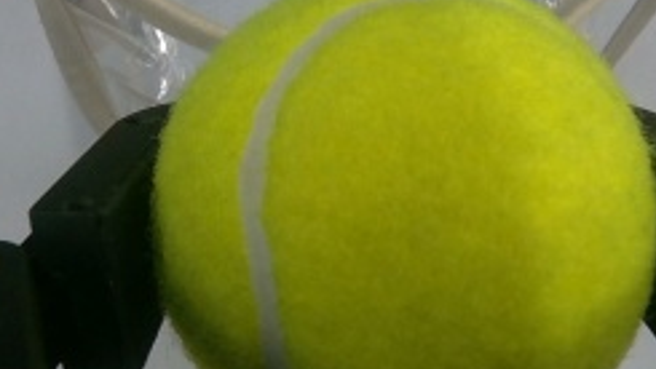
the tennis ball at (400, 204) further than 4 centimeters from cam
Return JSON.
=> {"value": true}
Work out how far the point at (552, 196) is from the camera's viewpoint. (in centimetres) Return JSON.
=> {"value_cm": 6.3}
Tell me: the point at (352, 185) or the point at (145, 228), which is nearer the camera? Return JSON.
=> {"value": "point at (352, 185)"}
what's the real distance the point at (228, 244) to the tennis ball at (400, 204)
(in centimetres) Return JSON.
=> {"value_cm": 2.0}
Say the depth of the point at (402, 84). (in centimetres) Return JSON.
=> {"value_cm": 6.4}
In the actual world, the point at (352, 185) is how far from the point at (402, 84)? (in centimetres) Return JSON.
=> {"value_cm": 1.3}
What is the direct line distance between the point at (579, 311) and the point at (295, 105)? (in centimetres) Return JSON.
=> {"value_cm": 3.9}
What's the camera's distance to the point at (228, 244)? (in centimetres) Return JSON.
=> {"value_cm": 6.6}
